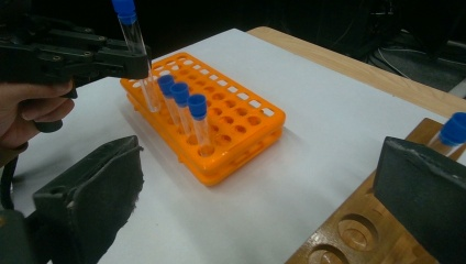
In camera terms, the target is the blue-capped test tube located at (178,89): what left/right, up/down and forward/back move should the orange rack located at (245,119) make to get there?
left: 6.4cm, up: 2.3cm, back: 6.5cm
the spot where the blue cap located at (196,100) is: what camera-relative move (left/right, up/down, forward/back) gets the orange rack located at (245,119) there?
left: 4.7cm, up: 1.2cm, back: 7.3cm
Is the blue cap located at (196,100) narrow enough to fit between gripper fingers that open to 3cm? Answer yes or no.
yes
